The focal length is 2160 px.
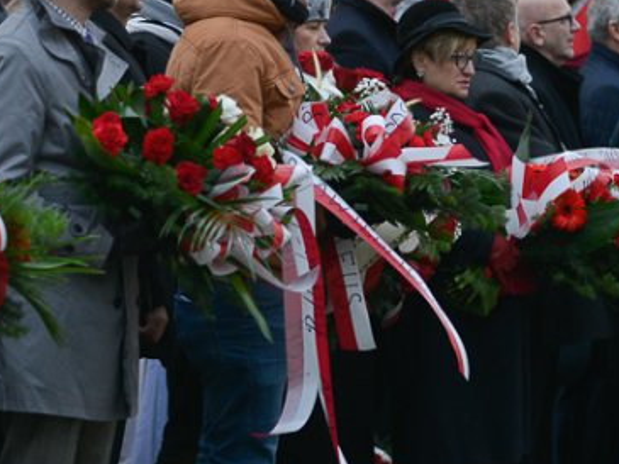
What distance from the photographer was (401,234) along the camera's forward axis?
22.6 ft

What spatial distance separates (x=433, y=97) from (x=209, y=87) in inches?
55.0

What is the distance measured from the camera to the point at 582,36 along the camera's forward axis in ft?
39.2

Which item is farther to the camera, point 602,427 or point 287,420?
point 602,427

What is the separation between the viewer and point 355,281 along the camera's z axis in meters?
6.97

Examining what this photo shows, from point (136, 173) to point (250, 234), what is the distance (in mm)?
359

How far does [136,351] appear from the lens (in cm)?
603

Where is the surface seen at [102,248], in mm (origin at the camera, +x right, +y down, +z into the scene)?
(-557, 43, 5821)

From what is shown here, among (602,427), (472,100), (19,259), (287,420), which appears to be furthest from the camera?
(602,427)

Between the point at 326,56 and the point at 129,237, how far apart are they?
6.40 ft

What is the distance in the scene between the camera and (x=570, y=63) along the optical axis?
9.57 m

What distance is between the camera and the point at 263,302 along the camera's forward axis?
6442 mm

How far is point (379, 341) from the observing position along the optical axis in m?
7.77

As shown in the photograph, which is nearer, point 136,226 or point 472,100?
point 136,226

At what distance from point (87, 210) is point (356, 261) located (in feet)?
4.58

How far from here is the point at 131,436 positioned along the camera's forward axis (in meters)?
9.09

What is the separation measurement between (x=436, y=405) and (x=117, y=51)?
70.0 inches

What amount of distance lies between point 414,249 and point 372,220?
194 millimetres

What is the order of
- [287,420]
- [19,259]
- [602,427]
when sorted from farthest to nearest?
[602,427], [287,420], [19,259]

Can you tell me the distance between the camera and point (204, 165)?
5774 mm

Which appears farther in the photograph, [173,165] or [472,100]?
[472,100]

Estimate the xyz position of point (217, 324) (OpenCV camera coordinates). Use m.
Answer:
(-0.27, 0.27, 6.31)

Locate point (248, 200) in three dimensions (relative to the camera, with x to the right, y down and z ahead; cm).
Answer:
(-16, -8, 581)
